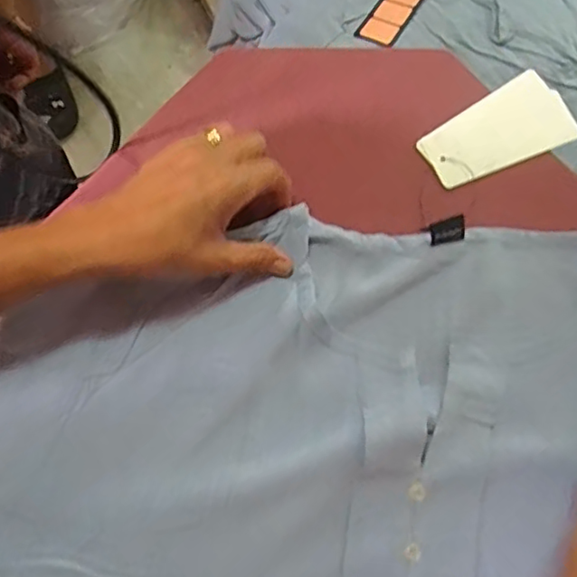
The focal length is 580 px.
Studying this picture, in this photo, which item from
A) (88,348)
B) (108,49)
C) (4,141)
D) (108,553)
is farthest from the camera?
(108,49)

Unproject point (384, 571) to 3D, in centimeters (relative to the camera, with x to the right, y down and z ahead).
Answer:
(5.7, 16.7, 34.5)

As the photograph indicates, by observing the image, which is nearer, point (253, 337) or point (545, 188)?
point (253, 337)

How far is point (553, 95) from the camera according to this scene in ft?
1.457

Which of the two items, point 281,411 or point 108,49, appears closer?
point 281,411

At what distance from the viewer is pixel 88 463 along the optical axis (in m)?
0.362

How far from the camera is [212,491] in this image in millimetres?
357

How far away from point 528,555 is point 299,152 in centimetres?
31.1

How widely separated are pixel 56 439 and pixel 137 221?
0.146m

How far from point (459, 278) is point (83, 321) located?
0.842 feet

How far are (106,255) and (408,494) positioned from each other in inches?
9.06

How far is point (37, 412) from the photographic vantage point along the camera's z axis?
373mm

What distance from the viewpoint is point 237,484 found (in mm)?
358

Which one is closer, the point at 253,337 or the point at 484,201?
the point at 253,337

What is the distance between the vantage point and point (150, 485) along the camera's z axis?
359mm

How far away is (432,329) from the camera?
391mm

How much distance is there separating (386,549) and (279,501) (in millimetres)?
70

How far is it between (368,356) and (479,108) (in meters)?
0.214

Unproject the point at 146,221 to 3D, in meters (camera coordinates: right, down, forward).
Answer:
(-0.083, -0.039, 0.341)

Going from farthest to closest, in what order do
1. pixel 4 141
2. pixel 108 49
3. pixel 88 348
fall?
pixel 108 49, pixel 4 141, pixel 88 348

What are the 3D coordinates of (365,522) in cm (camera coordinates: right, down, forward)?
(4.7, 14.0, 35.1)

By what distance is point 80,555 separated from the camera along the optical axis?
349 millimetres

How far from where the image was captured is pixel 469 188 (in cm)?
42.7
